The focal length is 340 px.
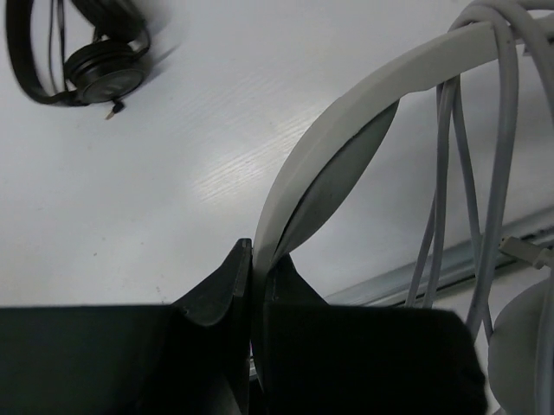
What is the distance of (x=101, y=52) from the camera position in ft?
0.989

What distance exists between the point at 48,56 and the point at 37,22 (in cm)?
3.6

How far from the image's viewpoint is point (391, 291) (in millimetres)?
346

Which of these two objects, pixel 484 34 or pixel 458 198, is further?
pixel 458 198

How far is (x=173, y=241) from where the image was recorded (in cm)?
39.1

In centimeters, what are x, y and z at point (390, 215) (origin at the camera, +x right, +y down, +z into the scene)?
(11.0, 0.5, 32.8)

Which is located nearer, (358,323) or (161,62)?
(358,323)

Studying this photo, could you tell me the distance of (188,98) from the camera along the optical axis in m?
0.350

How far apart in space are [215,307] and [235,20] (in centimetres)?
31.9

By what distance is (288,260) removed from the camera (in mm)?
113

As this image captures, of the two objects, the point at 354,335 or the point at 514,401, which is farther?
the point at 514,401

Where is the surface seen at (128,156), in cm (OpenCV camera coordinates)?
(-16.7, -6.1, 38.0)

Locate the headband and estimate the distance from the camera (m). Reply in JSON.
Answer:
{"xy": [346, 112], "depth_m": 0.087}

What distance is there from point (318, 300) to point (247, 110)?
28.6cm

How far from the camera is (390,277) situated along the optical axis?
34.2 cm

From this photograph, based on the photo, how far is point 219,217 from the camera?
1.218 ft

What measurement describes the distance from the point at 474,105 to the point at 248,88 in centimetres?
20.6

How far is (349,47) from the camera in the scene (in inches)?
11.97
